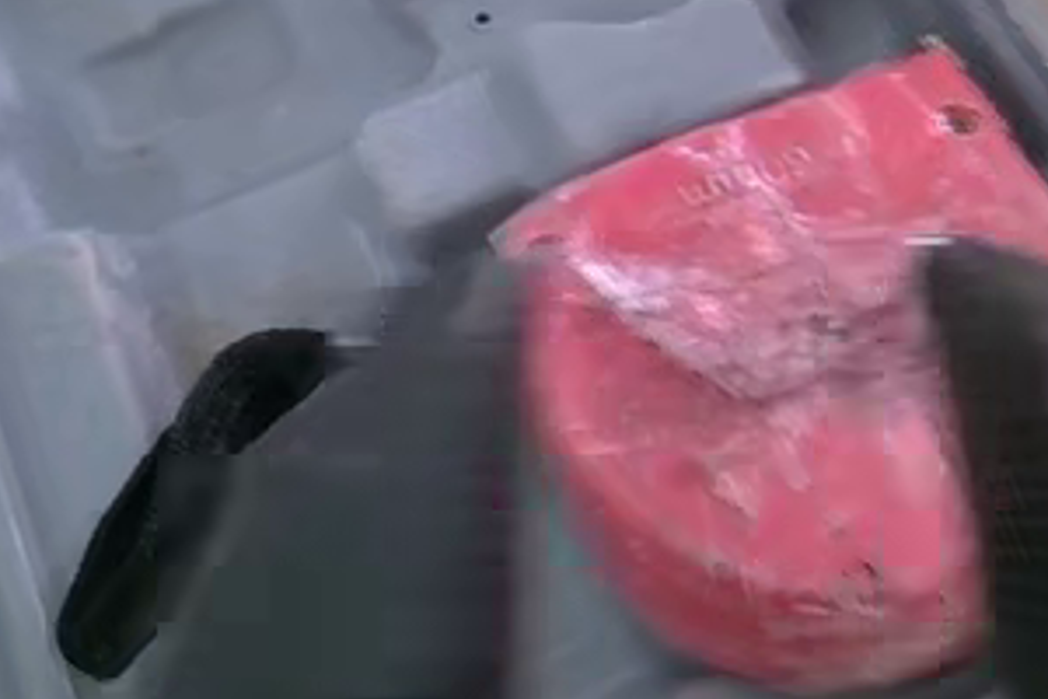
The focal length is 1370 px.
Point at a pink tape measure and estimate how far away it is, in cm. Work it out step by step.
Pixel: (794, 386)
Edges: (741, 113), (942, 661)
Span in pixels = sqrt((942 - 741)^2 + (661 - 113)^2) = 584 px
Physical span: about 5.7 cm
Depth = focal length * physical span / span in pixels = 1370 * 5.7 / 584 = 13.4 cm
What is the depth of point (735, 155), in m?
0.14
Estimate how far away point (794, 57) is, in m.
0.15
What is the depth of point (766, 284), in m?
0.13
